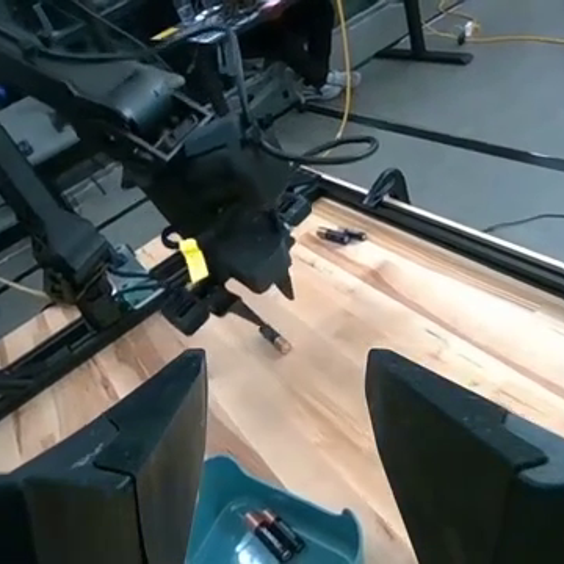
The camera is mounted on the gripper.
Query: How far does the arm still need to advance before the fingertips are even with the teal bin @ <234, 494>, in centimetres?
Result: 25.9
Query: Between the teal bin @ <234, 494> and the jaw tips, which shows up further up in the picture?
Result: the jaw tips
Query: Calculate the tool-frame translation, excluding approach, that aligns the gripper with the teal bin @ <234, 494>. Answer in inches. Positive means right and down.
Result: (-0.9, 10.9)
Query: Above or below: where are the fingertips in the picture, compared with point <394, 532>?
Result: above
